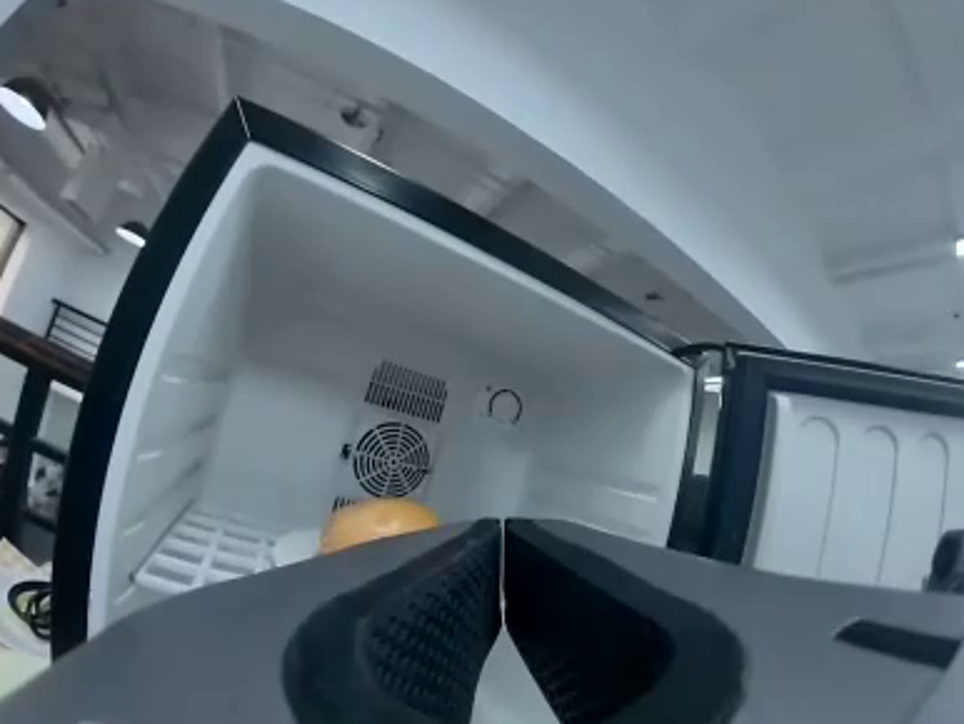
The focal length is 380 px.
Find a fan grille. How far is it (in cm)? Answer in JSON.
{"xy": [388, 455], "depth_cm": 38.8}
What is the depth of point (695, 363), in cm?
32.5
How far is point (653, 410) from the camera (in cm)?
35.1
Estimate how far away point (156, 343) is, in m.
0.139
